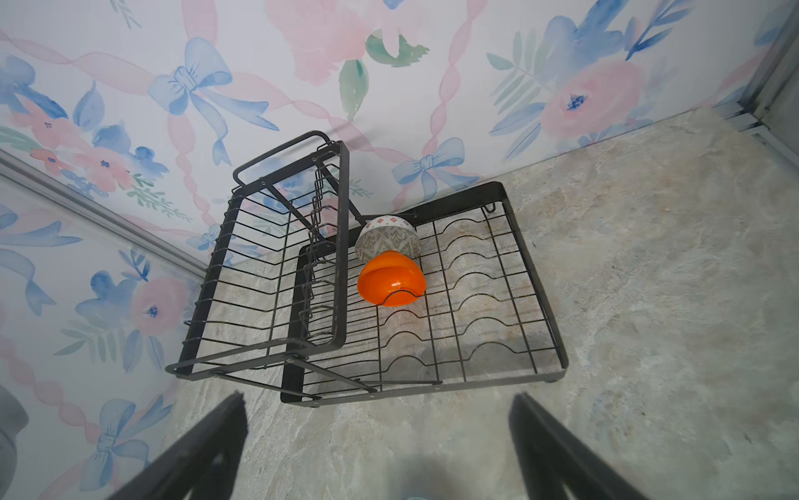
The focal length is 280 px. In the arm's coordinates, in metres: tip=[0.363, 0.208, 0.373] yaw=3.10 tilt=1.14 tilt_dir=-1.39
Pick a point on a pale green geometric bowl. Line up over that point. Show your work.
Pale green geometric bowl: at (387, 240)
Going straight down, the gripper lands at: (491, 449)
Offset right in the image ≈ -0.091 m
Offset up in the image ≈ 0.268 m
Image right, in the arm's axes = (cos(yaw), sin(yaw)) = (cos(3.10), sin(3.10)) = (-0.999, 0.042)
Image up, in the arm's axes = (-sin(yaw), cos(yaw)) = (-0.042, -0.999)
Move = offset right × image right + offset up × image up = -0.091 × (-0.999, 0.042) + 0.268 × (-0.042, -0.999) = (0.080, -0.272) m
Target = tip + move = (0.363, 0.208) + (0.080, -0.272) = (0.443, -0.064) m
Distance to move = √(0.080² + (-0.272)²) = 0.284 m
Lined up to begin with (within 0.02 m)? 0.284 ≥ 0.02, so no
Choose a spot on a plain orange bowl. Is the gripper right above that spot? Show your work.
Plain orange bowl: at (391, 279)
Going straight down, the gripper lands at: (491, 449)
Offset right in the image ≈ -0.107 m
Offset up in the image ≈ 0.229 m
Image right, in the arm's axes = (cos(yaw), sin(yaw)) = (cos(3.10), sin(3.10)) = (-0.999, 0.042)
Image up, in the arm's axes = (-sin(yaw), cos(yaw)) = (-0.042, -0.999)
Move = offset right × image right + offset up × image up = -0.107 × (-0.999, 0.042) + 0.229 × (-0.042, -0.999) = (0.097, -0.233) m
Target = tip + move = (0.363, 0.208) + (0.097, -0.233) = (0.460, -0.025) m
Distance to move = √(0.097² + (-0.233)²) = 0.252 m
Lined up (within 0.02 m)? 0.252 ≥ 0.02, so no
